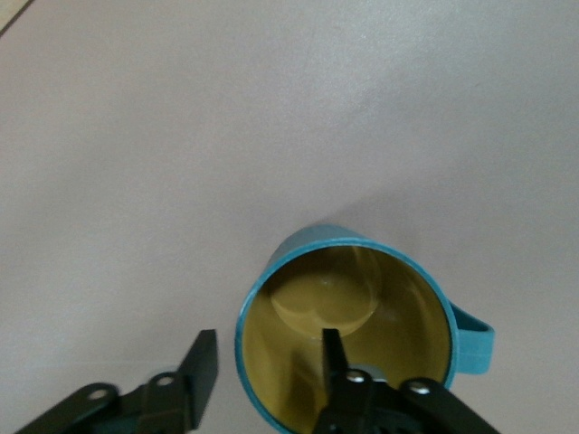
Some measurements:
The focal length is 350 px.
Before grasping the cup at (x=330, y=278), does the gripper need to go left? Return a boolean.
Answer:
False
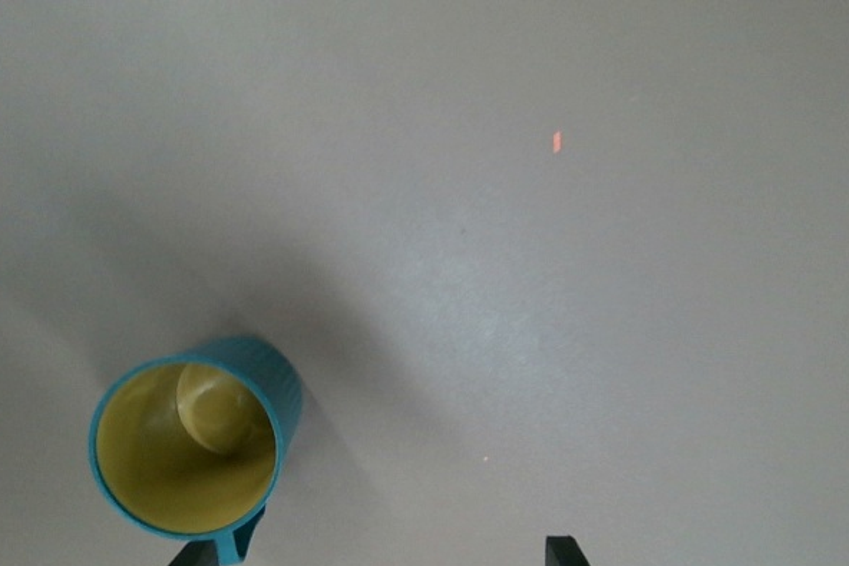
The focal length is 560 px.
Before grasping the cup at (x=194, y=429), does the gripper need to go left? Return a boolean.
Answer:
True
